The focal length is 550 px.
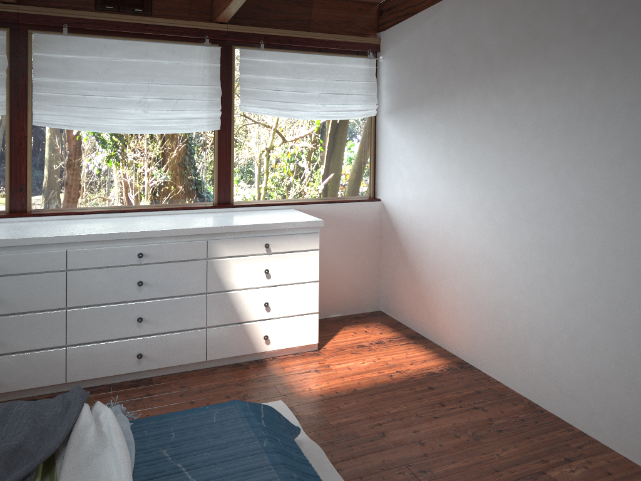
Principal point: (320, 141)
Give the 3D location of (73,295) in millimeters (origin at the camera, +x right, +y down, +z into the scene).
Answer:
(-1373, 859, 3036)

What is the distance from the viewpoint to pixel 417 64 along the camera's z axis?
4042mm

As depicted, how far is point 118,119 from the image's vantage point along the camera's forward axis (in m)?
3.71

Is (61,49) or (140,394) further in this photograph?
(61,49)

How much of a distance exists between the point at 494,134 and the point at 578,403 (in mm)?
1484

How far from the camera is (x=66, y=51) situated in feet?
11.7

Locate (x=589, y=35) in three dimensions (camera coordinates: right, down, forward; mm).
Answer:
(1321, -519, 2678)

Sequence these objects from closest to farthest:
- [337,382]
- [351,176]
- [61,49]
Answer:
[337,382], [61,49], [351,176]

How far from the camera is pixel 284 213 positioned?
3.91 metres

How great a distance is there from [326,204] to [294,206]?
27 centimetres

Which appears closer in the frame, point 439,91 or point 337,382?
point 337,382

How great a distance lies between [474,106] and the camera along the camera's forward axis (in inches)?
136

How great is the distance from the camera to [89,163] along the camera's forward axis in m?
3.72

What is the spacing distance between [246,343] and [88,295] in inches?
39.4

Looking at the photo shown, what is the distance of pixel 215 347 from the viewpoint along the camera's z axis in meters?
3.36

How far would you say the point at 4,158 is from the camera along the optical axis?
351 cm

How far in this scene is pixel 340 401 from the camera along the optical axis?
2983mm

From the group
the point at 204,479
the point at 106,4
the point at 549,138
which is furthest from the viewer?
the point at 106,4

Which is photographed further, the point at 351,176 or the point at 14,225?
the point at 351,176

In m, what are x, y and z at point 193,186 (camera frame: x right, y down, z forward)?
(-0.93, 0.33, 4.00)

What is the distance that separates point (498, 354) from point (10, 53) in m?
3.57

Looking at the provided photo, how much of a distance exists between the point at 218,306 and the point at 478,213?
1714mm

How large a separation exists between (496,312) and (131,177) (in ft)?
8.40
